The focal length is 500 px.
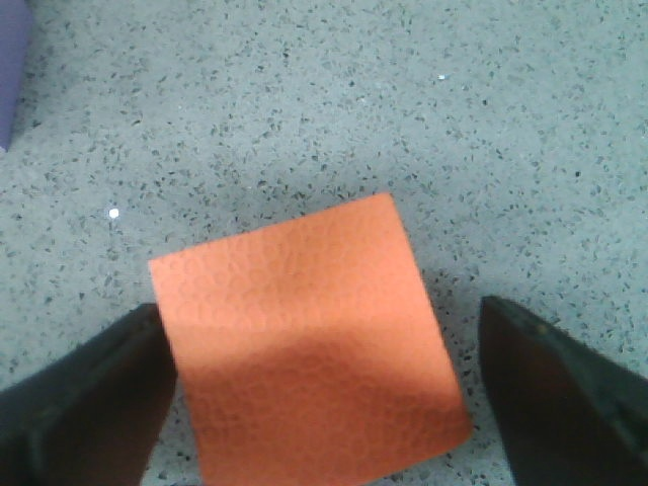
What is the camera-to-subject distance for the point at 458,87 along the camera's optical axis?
0.669ft

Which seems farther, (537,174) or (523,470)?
(537,174)

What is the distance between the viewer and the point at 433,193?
18.9cm

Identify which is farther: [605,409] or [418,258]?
[418,258]

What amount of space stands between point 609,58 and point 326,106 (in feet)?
0.411

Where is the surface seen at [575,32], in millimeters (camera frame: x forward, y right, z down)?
(217, 109, -81)

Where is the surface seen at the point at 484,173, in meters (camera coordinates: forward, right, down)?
(0.193, 0.062, -0.018)

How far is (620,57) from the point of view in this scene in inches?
8.49

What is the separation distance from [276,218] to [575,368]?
11.9 centimetres

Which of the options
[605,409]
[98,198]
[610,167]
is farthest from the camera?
[610,167]

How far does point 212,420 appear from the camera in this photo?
10.3 cm

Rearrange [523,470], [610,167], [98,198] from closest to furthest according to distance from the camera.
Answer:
[523,470], [98,198], [610,167]

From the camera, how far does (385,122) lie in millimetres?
196

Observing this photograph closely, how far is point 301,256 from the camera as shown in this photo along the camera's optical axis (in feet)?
0.377

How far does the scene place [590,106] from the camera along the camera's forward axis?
206 millimetres

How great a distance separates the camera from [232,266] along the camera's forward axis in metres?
0.112

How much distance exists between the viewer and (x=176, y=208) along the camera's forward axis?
17.8 centimetres

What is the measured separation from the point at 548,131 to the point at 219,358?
161 millimetres

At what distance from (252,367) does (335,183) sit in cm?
9.4

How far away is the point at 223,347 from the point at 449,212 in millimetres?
110

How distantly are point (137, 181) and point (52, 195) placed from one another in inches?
1.13

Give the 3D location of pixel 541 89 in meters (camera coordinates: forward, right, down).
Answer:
(0.207, 0.089, -0.054)

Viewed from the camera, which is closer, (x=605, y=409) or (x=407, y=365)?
(x=605, y=409)
